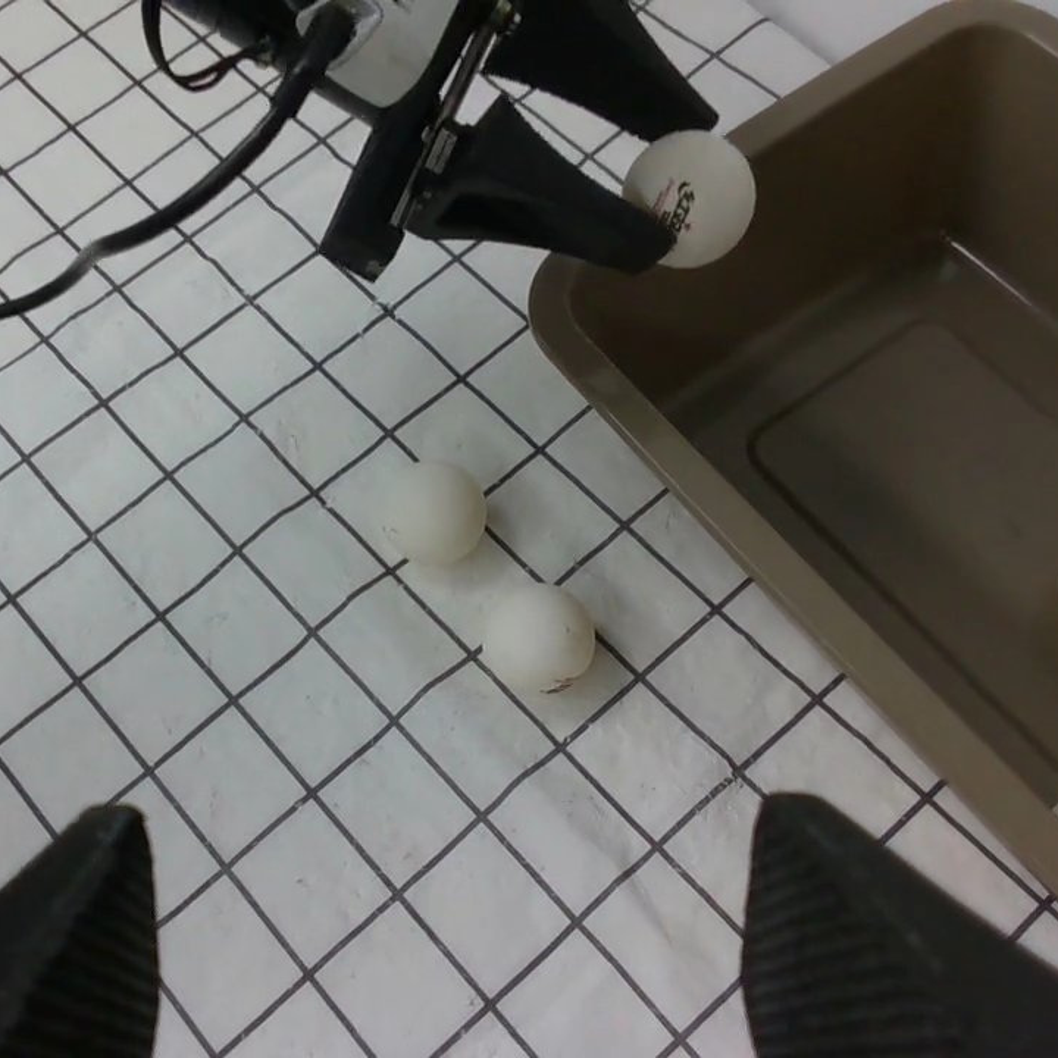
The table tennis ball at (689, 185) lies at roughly 15 inches from the camera.
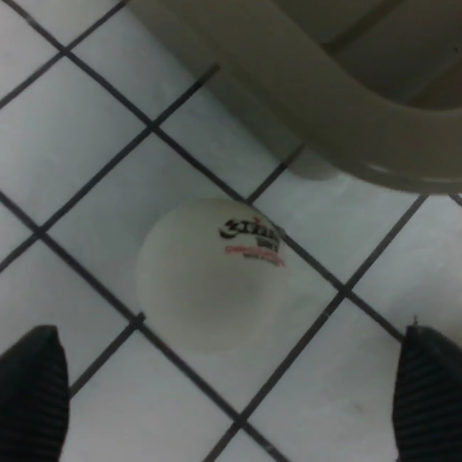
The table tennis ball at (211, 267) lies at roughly 6 inches from the camera.
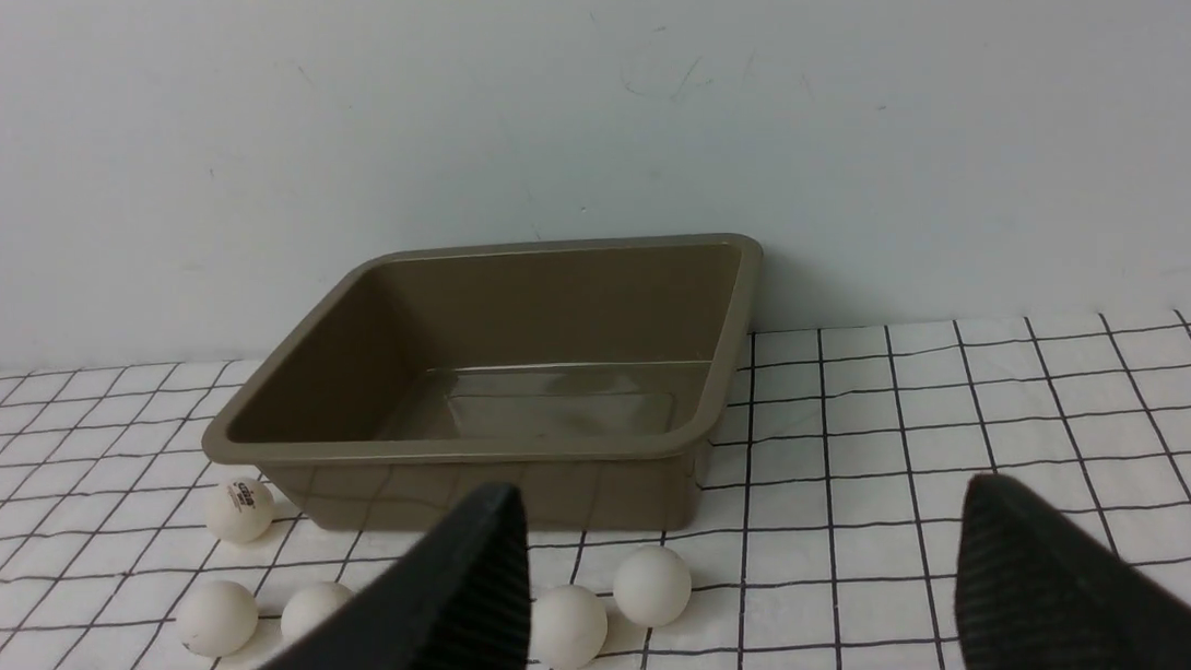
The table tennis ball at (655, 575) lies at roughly 20 inches from the camera.
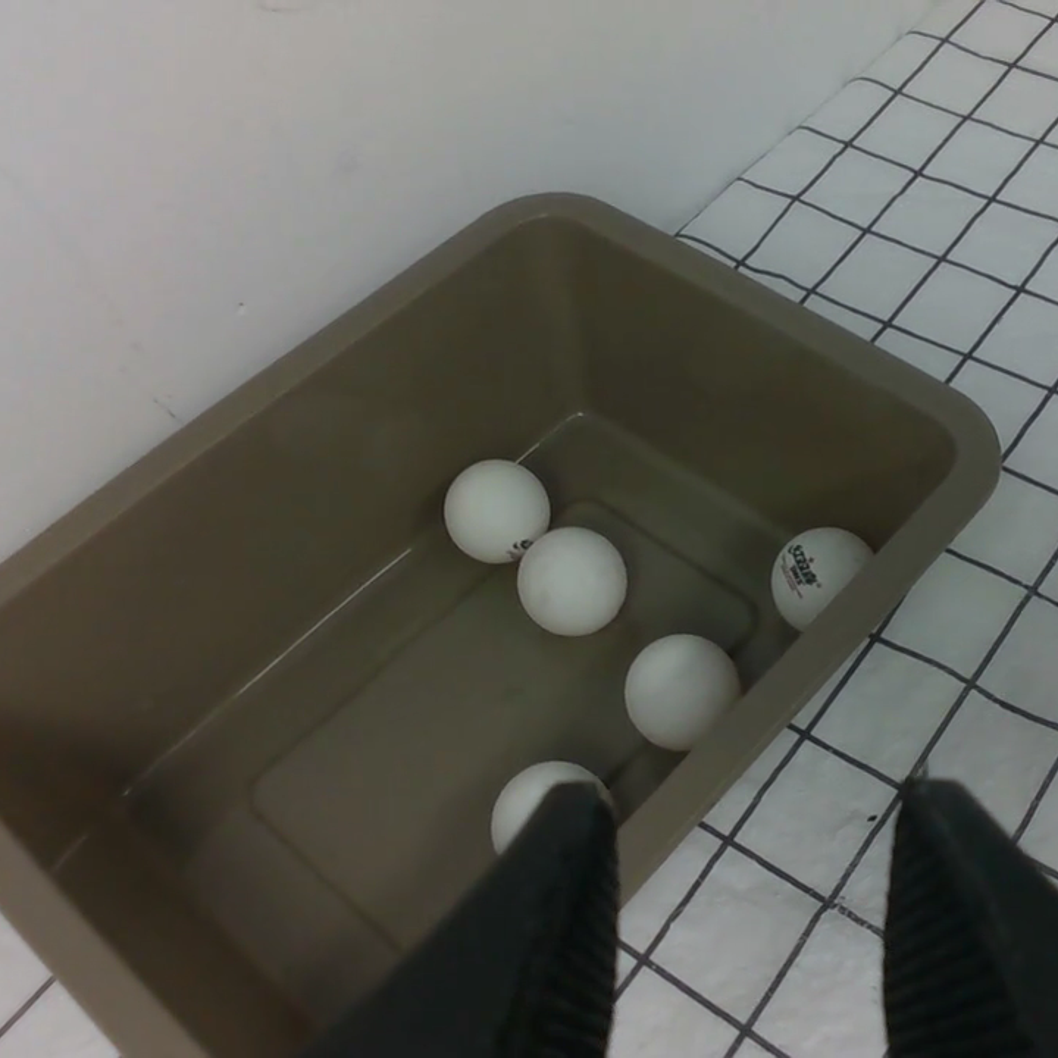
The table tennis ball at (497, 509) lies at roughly 20 inches from the camera.
